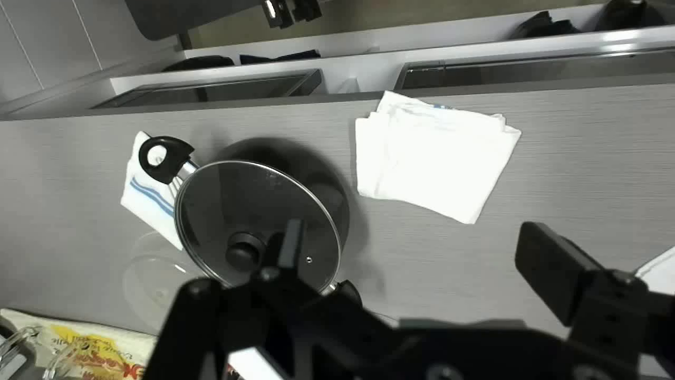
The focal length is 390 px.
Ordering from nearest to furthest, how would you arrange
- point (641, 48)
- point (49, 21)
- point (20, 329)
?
point (641, 48) < point (49, 21) < point (20, 329)

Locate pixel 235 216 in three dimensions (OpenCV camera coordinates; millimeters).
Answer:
(-140, 35, 526)

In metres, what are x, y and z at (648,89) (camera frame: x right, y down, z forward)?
(0.340, -0.111, 0.425)

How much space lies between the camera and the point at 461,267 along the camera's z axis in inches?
24.18

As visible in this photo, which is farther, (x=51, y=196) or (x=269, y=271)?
(x=51, y=196)

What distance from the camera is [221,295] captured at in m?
0.106

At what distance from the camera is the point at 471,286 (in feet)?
2.070

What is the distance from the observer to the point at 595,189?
496mm

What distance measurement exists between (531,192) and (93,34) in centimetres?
116.3

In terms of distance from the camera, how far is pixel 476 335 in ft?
0.309

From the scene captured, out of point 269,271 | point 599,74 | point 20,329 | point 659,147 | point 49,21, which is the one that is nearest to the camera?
point 269,271

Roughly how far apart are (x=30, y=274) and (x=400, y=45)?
112.9 centimetres

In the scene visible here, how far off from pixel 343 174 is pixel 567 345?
0.500 m

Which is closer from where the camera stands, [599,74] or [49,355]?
[599,74]

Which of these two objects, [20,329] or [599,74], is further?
[20,329]

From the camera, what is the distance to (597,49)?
0.734 meters

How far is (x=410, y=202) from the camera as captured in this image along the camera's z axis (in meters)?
0.574

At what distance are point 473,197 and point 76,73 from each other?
104.1 centimetres

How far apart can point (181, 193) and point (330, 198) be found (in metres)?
0.206

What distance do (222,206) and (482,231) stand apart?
1.228ft

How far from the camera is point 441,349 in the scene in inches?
3.41

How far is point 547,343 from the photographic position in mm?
91

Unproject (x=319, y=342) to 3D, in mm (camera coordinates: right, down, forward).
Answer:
(-4, 35, 90)
